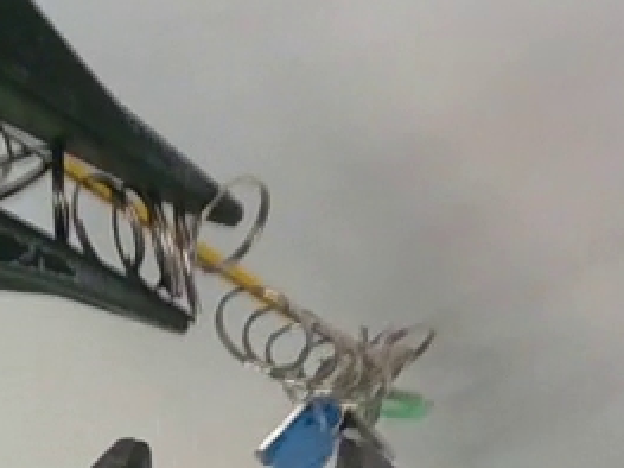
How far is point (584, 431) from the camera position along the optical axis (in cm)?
35.7

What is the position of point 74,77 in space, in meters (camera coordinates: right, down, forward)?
(-0.041, -0.027, 0.179)

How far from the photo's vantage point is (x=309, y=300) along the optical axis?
0.38 meters

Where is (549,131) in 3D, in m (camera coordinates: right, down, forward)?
(0.096, -0.040, 0.430)

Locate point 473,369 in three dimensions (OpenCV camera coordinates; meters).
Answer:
(0.058, 0.049, 0.369)

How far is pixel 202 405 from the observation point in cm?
36.0

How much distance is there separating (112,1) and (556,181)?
0.694 ft

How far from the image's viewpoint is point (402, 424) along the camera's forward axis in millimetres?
357

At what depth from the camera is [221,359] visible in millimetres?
370

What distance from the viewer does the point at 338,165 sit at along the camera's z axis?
41.9cm

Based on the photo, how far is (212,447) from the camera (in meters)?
0.35

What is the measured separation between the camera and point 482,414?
0.36 meters

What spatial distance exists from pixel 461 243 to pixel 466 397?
6.6 cm

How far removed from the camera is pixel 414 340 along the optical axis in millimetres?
376
